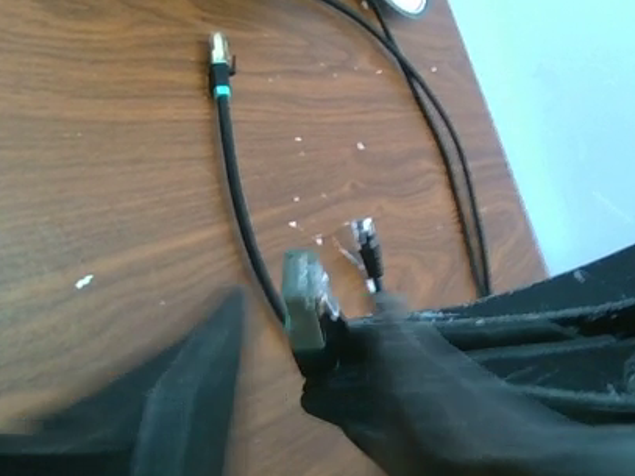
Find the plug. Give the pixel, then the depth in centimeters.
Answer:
[368, 248], 42.3 centimeters

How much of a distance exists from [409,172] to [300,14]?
167mm

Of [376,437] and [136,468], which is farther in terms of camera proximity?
[376,437]

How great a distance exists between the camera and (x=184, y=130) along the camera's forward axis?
1.095 ft

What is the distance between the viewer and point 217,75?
352 millimetres

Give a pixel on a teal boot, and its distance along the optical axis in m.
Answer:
(219, 69), 0.353 m

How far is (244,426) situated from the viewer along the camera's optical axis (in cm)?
30.7

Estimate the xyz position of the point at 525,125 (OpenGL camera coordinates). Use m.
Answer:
(0.289, 0.156, -0.826)

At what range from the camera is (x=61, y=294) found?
9.90 inches

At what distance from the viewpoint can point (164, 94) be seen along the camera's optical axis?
1.082 feet

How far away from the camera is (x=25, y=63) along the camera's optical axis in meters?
0.268

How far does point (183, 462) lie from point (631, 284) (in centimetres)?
11.7

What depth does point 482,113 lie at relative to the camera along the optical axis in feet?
2.522

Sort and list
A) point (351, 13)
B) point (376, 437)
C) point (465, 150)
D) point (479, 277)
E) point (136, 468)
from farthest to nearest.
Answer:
point (465, 150)
point (479, 277)
point (351, 13)
point (376, 437)
point (136, 468)

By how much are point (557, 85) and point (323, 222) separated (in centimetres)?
53.5

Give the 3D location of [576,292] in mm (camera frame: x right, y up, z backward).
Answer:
(67, -14, -154)

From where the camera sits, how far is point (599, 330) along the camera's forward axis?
14.9 cm

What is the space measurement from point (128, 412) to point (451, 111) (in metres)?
0.646

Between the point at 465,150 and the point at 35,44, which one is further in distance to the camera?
the point at 465,150
